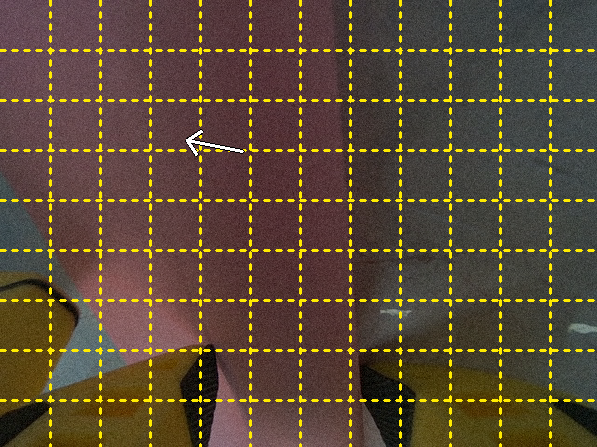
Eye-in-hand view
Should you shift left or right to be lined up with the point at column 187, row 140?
Left
